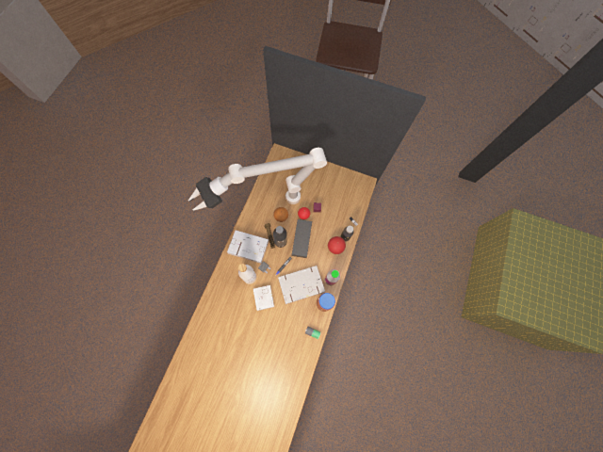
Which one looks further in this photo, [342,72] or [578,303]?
[578,303]

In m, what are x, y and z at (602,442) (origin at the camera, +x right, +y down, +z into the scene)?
(1.826, 1.312, 1.865)

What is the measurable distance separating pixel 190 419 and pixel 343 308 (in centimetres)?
113.7

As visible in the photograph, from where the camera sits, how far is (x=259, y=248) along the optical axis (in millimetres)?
1406

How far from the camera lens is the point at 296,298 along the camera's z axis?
1352 mm

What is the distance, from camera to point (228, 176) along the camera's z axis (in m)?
1.258

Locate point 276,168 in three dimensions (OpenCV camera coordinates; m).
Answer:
(-0.100, -0.232, 1.229)

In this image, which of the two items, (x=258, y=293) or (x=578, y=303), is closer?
(x=258, y=293)

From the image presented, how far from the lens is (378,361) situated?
6.459 ft

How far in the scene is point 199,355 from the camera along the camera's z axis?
50.55 inches

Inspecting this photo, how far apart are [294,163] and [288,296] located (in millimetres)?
574

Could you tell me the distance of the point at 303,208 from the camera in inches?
57.24

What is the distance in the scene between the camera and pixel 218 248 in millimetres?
2171

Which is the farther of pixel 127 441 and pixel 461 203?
pixel 461 203

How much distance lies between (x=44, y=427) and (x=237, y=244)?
167.1cm

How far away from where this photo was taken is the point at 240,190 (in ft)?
7.607

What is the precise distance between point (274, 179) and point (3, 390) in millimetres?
2079
